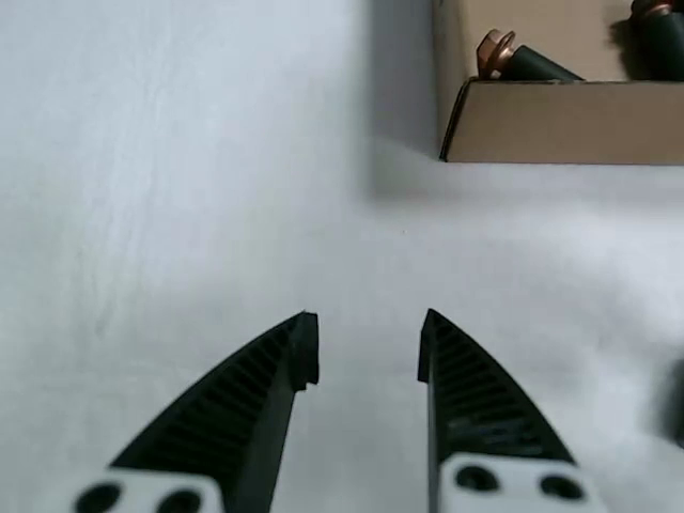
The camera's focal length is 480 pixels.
Tell me the distance from the camera to the spot at (74, 282). Don't use digits.
Answer: nineteen centimetres
What distance separates the spot at (357, 139) from the camera? Don't use digits.
Answer: twenty-one centimetres
Looking at this photo, is the spot at (53, 481) farther from the camera than the spot at (463, 195)?
Answer: no
I want to know how far the spot at (425, 40) is from the camera. Don't use digits.
Answer: twenty-three centimetres
Camera distance of the spot at (493, 211)? Don't use digits.
Answer: twenty centimetres
Please compute the straight-line distance between the spot at (463, 195) and the spot at (74, 282). Don't use digits.
Answer: sixteen centimetres
Give me the direct distance from the spot at (493, 211) to the spot at (357, 139). Don't use digits.
Answer: seven centimetres
